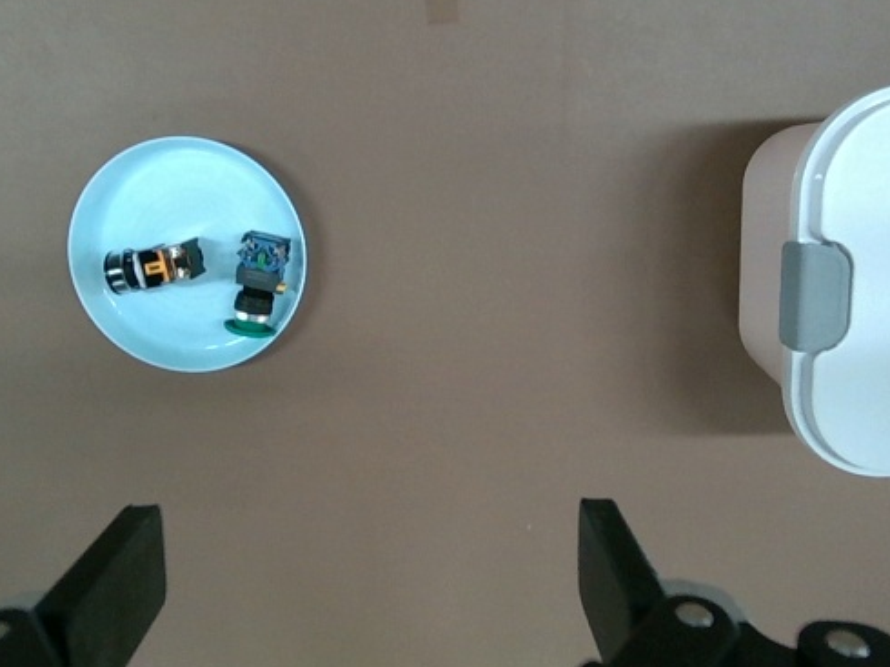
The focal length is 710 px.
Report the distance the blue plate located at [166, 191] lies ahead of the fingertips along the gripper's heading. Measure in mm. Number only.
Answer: 394
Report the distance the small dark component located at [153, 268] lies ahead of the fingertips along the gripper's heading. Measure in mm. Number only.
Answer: 365
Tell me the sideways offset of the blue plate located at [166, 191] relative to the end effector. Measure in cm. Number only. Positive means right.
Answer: -18.9
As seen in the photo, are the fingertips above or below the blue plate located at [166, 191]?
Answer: below
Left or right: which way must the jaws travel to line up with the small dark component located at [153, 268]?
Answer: left
